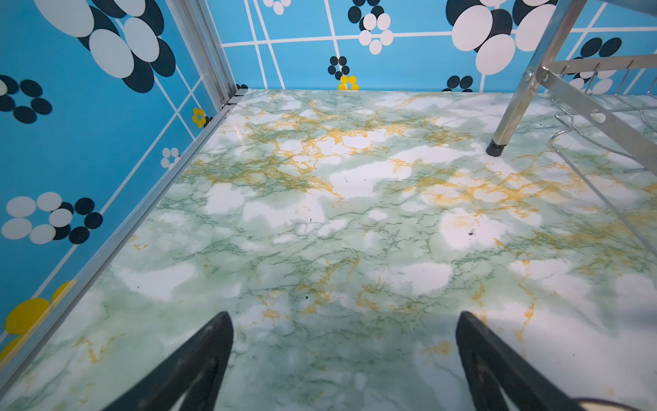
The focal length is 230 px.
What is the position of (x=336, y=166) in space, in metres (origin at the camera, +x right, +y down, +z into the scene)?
(-0.003, -0.030, 0.277)

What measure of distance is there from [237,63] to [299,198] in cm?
32.3

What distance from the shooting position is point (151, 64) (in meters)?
0.31

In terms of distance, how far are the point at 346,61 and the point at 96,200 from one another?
0.39 meters

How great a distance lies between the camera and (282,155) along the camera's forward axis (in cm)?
29.8

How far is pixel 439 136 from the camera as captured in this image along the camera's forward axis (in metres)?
0.30

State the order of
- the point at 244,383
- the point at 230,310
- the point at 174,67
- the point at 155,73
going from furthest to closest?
the point at 174,67 > the point at 155,73 > the point at 230,310 > the point at 244,383

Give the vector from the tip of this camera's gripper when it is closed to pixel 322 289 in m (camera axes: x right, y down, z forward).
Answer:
(-0.013, 0.022, 0.089)

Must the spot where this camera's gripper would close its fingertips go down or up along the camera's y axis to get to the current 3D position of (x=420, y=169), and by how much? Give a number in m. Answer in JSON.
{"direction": "up", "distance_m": 0.076}

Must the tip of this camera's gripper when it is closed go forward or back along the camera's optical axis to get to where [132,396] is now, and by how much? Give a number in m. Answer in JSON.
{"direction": "back", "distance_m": 0.039}

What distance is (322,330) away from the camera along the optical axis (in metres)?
0.17

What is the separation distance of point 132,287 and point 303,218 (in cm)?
15.3

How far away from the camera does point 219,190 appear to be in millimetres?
265

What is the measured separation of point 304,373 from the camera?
15.1 cm

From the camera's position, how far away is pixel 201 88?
0.39 meters

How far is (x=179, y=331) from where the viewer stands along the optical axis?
171mm

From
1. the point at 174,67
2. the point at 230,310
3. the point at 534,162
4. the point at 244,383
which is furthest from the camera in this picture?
the point at 174,67

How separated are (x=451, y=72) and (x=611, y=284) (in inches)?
13.38

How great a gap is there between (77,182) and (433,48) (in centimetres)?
49.1

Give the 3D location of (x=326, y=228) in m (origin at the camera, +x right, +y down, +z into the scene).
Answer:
(-0.012, 0.032, 0.222)

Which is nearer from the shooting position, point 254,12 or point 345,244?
point 345,244

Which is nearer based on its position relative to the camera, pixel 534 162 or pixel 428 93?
pixel 534 162

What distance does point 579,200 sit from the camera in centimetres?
22.5

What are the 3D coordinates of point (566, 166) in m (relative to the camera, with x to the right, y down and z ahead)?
(0.253, -0.027, 0.256)

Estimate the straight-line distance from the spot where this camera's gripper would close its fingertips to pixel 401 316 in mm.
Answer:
94

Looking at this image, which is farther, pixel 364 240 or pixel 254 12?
pixel 254 12

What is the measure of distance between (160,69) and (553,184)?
0.50 metres
